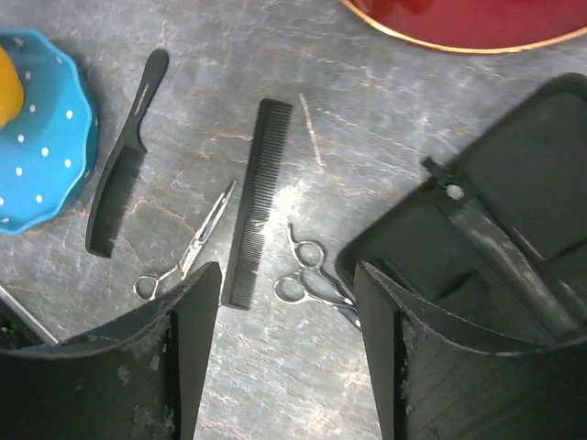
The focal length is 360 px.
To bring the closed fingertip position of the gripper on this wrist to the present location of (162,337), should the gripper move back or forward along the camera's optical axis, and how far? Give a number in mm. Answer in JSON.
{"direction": "back", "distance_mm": 64}

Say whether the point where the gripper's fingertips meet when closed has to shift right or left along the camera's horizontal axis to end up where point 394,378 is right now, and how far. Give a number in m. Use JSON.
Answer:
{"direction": "right", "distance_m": 0.030}

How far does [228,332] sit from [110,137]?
217 mm

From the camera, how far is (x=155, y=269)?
33.6cm

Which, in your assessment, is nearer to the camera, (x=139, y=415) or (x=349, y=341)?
(x=139, y=415)

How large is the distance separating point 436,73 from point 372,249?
14.7cm

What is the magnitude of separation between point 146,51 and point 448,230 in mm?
311

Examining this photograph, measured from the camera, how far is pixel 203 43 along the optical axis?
32.1cm

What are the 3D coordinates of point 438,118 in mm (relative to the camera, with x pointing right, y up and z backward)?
(115, 80, -280)

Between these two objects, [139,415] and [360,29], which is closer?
[139,415]

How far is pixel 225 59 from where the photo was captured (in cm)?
31.7

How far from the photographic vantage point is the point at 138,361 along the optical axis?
7.1 cm

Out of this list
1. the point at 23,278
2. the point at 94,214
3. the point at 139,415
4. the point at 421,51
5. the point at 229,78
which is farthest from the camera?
the point at 23,278

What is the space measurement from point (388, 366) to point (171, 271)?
0.267 m

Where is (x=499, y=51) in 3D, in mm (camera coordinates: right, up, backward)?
(144, 117, -245)

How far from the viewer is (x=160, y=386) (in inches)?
3.27

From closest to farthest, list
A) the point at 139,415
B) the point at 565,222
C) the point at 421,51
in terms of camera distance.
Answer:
the point at 139,415
the point at 565,222
the point at 421,51

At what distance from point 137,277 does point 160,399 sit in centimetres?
28.3

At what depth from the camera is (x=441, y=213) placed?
270 millimetres

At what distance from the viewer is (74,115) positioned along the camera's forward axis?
34.0 centimetres

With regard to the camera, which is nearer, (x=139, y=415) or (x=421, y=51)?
(x=139, y=415)

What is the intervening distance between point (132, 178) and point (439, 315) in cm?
31.8

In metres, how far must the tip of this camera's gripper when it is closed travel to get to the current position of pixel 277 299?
0.169

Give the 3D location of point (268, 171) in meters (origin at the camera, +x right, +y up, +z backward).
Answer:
(-0.020, 0.042, -0.311)

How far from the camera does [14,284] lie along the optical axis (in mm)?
373

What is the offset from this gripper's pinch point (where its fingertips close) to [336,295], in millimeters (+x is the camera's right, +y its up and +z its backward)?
(39, -41, -150)

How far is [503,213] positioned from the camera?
0.857 ft
